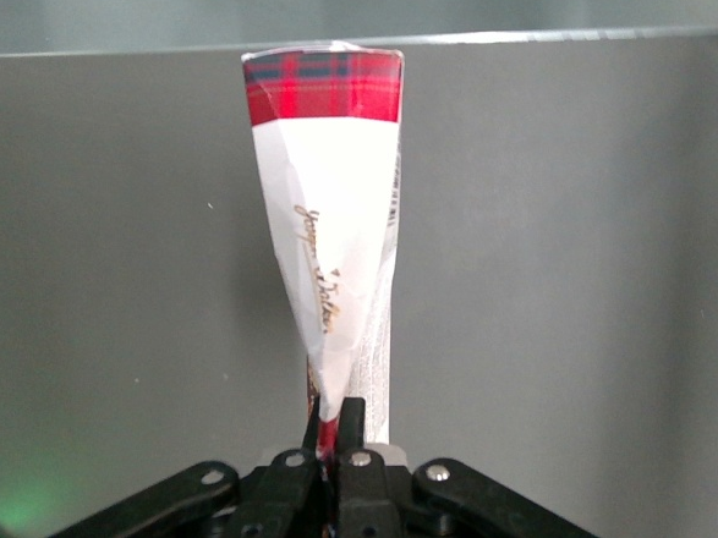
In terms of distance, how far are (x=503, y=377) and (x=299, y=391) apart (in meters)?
0.253

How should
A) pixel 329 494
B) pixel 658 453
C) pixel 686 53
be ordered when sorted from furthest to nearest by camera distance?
1. pixel 658 453
2. pixel 686 53
3. pixel 329 494

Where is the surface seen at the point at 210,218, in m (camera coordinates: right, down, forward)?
(-0.177, -0.061, 0.571)

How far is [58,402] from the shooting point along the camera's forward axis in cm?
61.1

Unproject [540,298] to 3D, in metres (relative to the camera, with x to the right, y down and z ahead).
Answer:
(0.217, 0.036, 0.563)

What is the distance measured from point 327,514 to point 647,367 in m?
0.574

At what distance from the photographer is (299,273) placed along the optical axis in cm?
13.1

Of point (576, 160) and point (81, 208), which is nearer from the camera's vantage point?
point (576, 160)

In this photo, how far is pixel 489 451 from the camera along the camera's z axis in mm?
590

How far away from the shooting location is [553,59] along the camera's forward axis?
52.8 centimetres

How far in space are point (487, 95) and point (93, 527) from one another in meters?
0.545

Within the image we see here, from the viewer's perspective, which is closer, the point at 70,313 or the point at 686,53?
the point at 686,53

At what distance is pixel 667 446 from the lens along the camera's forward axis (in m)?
0.579

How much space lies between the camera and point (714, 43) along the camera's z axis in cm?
51.7

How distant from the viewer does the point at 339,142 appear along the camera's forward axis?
128 millimetres

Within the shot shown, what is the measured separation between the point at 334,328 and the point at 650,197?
546 millimetres

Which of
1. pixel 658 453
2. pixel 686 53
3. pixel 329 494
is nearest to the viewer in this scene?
pixel 329 494

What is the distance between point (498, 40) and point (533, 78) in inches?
2.31

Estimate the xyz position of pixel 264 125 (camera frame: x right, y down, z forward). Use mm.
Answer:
(-26, -40, 131)

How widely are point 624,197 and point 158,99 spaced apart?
1.825ft

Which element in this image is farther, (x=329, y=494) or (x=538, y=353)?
(x=538, y=353)

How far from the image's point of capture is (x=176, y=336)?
0.592m

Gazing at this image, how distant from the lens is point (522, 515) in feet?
0.308
